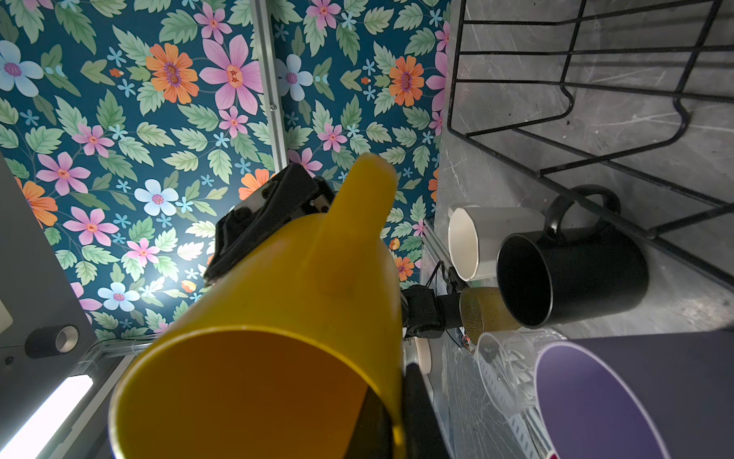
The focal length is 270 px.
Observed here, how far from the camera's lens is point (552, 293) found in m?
0.20

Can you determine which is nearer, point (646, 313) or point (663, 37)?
point (663, 37)

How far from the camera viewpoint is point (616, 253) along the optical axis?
21.2 cm

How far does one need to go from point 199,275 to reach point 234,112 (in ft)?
1.42

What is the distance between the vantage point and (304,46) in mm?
609

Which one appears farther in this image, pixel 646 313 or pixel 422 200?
pixel 422 200

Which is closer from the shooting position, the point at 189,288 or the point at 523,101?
the point at 523,101

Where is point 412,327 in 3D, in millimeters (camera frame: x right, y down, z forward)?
(86, 164, 492)

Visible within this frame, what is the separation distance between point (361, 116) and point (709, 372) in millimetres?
677

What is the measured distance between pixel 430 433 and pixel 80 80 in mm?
856

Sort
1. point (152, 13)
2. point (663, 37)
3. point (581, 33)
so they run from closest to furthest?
point (663, 37) → point (581, 33) → point (152, 13)

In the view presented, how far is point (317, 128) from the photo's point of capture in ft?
2.24

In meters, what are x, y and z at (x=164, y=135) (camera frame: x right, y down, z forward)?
(-0.450, -0.199, 0.656)

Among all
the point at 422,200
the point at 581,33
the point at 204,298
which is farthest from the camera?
the point at 422,200

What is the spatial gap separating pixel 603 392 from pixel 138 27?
86.9 centimetres

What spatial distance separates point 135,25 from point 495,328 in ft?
2.70

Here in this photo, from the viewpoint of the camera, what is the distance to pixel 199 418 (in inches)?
3.88

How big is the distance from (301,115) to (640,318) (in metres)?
0.69

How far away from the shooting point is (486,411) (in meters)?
0.51

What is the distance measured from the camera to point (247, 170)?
2.317 ft

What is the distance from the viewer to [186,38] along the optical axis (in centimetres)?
58.4

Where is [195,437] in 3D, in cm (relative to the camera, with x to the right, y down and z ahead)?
(-5.4, 6.2, 9.6)

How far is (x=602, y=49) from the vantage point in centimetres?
23.0
